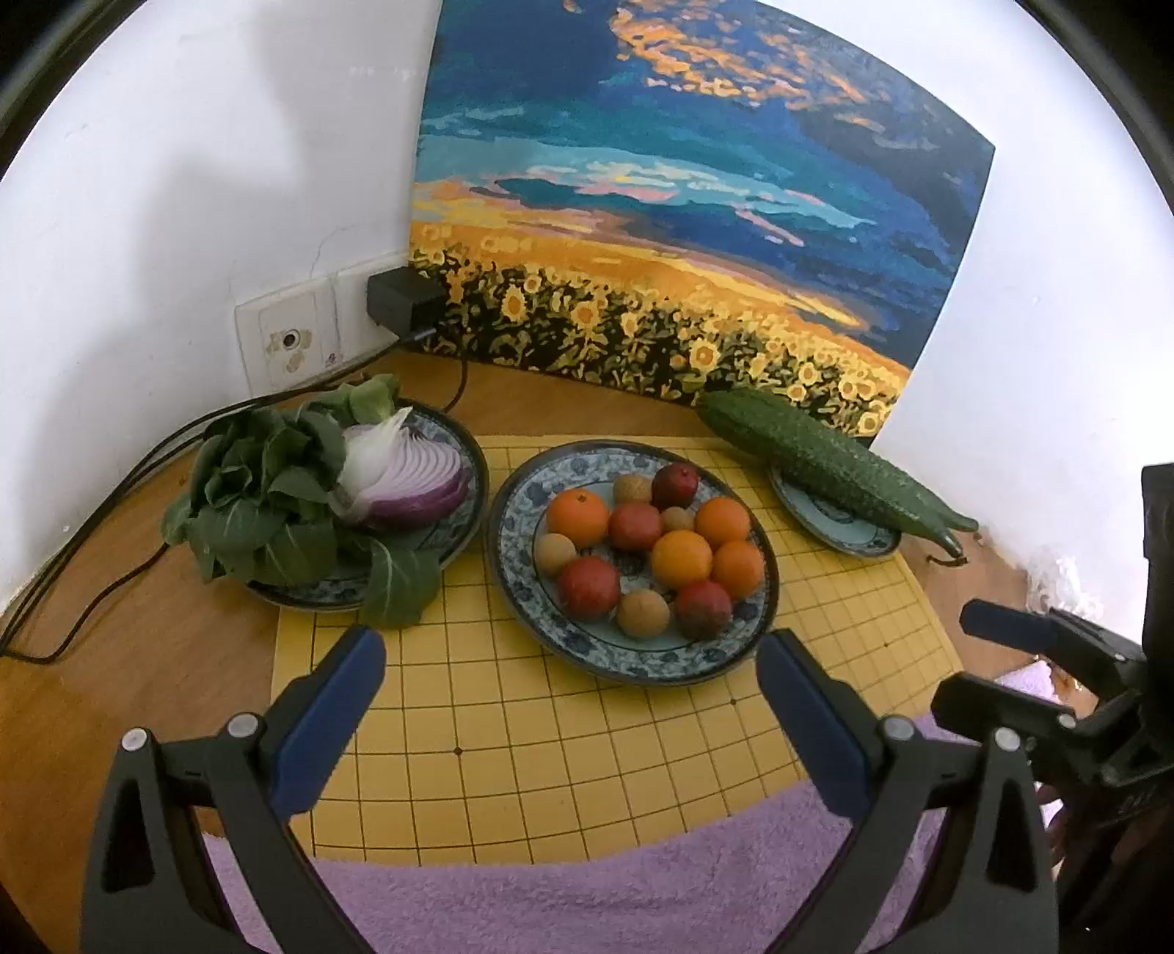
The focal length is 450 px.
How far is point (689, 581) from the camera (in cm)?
23.2
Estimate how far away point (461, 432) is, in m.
0.29
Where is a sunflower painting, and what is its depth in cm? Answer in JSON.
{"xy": [670, 200], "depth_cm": 28.9}
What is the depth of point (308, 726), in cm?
6.6
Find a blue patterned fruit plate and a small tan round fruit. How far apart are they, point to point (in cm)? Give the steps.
Blue patterned fruit plate: pixel (666, 660), depth ≈ 21.6 cm
Small tan round fruit: pixel (642, 614), depth ≈ 21.5 cm
Difference across the image ≈ 2.9 cm
Depth difference = 21.6 − 21.5 = 0.1 cm
Distance = √(difference across the image² + depth difference²) = √(2.9² + 0.1²) = 2.9 cm
